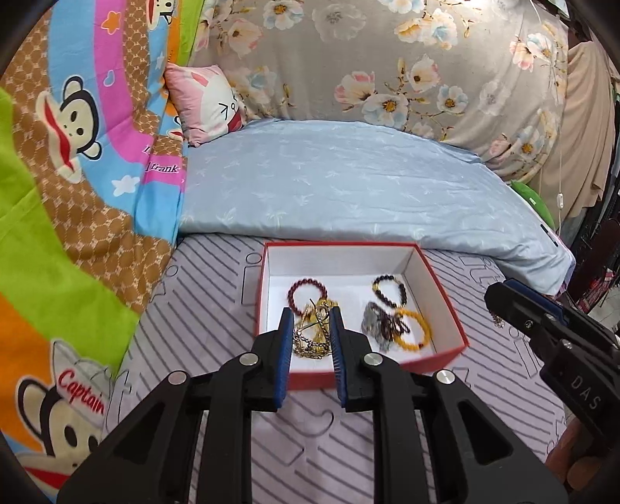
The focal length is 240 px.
i need the depth for the point at [417, 193]
Answer: Its depth is about 55.5 cm.
Estimate the distance between the camera and the point at [327, 183].
Answer: I'd say 53.4 cm.
Compute the norm of the vector from the point at [327, 183] to the point at [475, 149].
Answer: Best guess: 98.3 cm.
